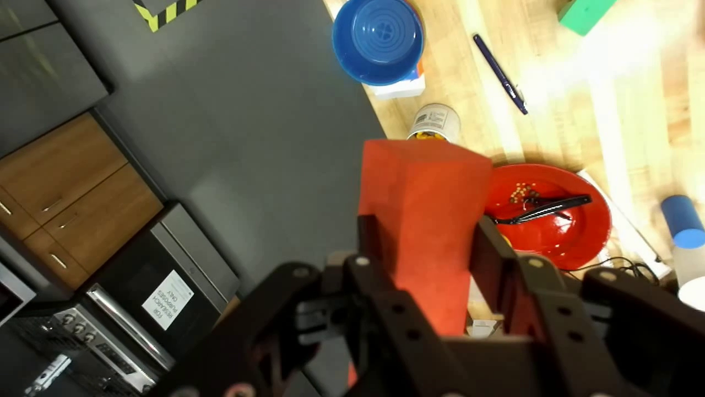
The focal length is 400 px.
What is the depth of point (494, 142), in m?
0.655
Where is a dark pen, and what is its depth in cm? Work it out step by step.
Position in the image: (500, 74)
Opposite edges: (473, 36), (528, 112)
Apparent size = √((528 - 473)² + (112 - 36)²) = 94 px
Actual size ≈ 14.1 cm
Depth = focal length × actual size / apparent size = 400 × 14.1 / 94 = 60.0 cm
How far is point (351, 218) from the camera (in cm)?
229.0
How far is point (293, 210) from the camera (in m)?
2.403
